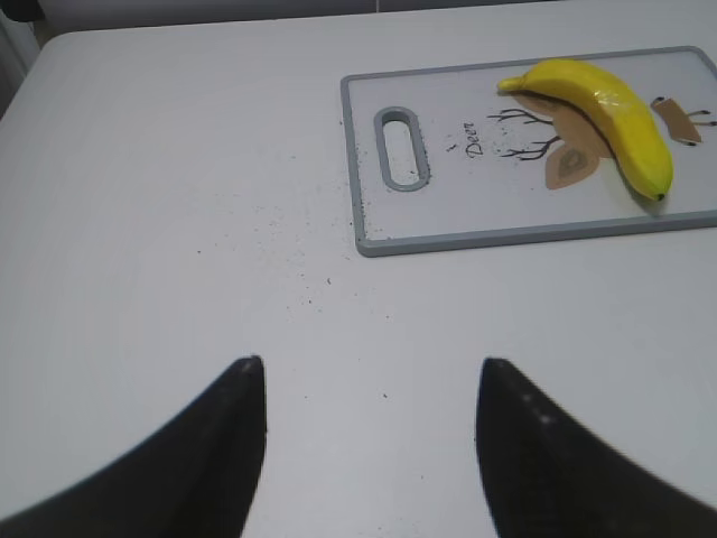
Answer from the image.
In this photo, of the spot at (638, 313) and the spot at (477, 147), the one closer to the camera is the spot at (638, 313).
The range from the camera to the spot at (306, 40) is 61.8 cm.
The direct distance between the spot at (306, 40) and the spot at (188, 119) works out to 16.8 cm.
From the camera, the spot at (355, 19) is more distant than the spot at (104, 160) by 12.4 cm.
Measured in 3D, the distance from the spot at (355, 19) to the spot at (638, 313) is 45.1 cm.
From the viewpoint of this photo, the spot at (188, 119) is 54.5 cm away.
